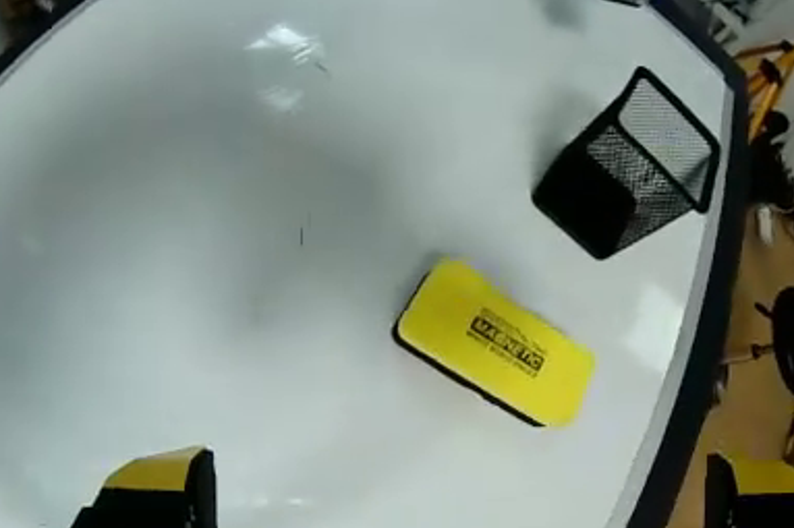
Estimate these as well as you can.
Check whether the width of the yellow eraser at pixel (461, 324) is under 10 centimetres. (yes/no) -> yes
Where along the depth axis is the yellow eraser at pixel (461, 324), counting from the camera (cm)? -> 22.5 centimetres
